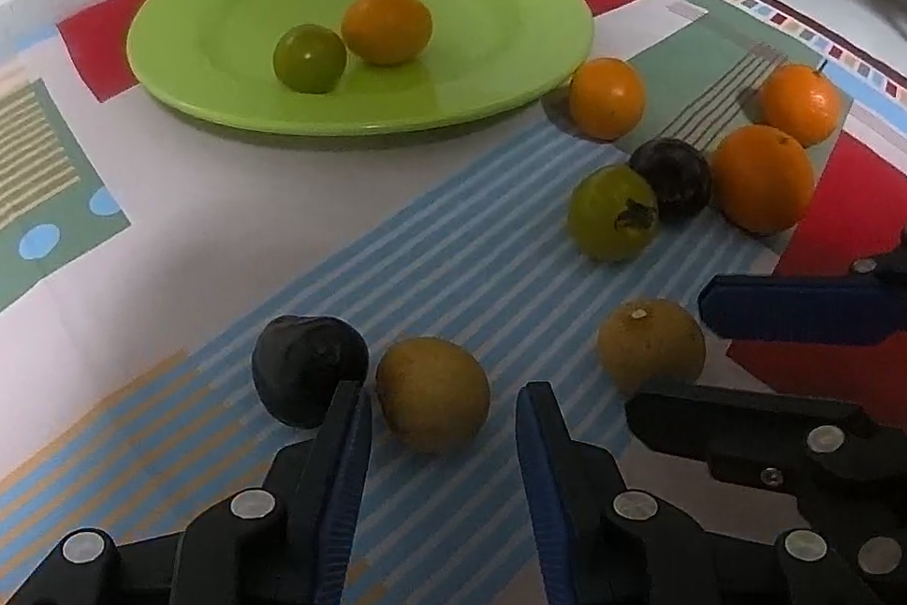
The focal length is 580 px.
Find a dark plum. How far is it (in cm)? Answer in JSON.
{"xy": [307, 370], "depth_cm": 12.3}
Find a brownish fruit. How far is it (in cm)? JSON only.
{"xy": [433, 393], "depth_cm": 12.1}
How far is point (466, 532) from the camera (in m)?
0.12
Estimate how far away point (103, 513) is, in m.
0.11
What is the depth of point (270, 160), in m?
0.20
